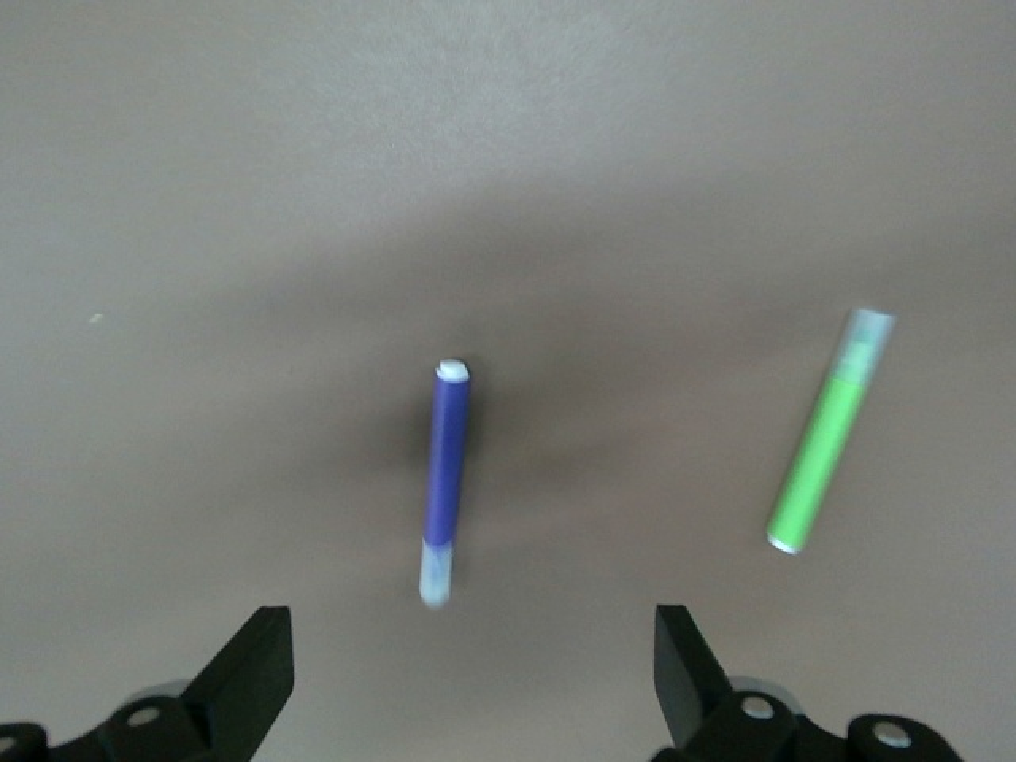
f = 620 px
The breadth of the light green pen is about 19 mm.
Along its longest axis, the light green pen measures 130 mm.
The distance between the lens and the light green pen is 292 mm.
